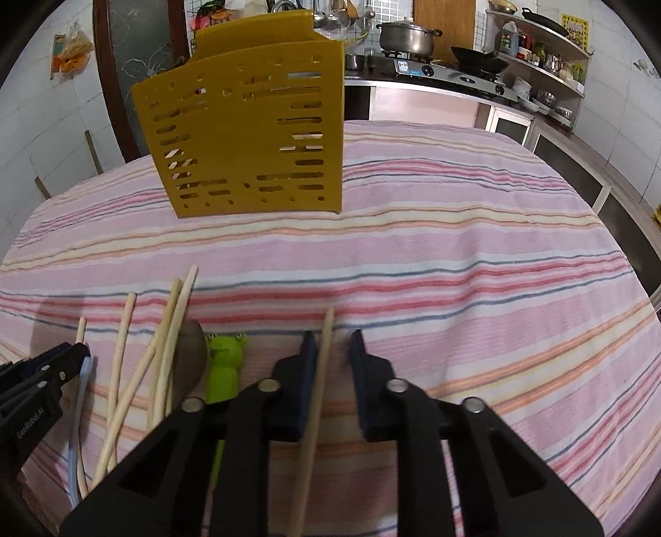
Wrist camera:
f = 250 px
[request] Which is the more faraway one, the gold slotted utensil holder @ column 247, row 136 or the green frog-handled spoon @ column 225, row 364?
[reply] gold slotted utensil holder
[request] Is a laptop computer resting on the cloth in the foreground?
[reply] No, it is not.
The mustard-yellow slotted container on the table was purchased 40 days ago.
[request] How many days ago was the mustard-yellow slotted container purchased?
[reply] The container was purchased 40 days ago.
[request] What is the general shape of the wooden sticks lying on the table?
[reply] Long, thin and straight.
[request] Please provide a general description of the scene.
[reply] The photo shows a kitchen in which a table is covered with a striped cloth, with a slotted container, several slender sticks and a green-handled utensil on it. Black gripper parts appear along the lower part of the view. A stove with cookware, corner shelves and tiled walls are visible in the background.
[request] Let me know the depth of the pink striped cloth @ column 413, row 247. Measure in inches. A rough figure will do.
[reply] 7
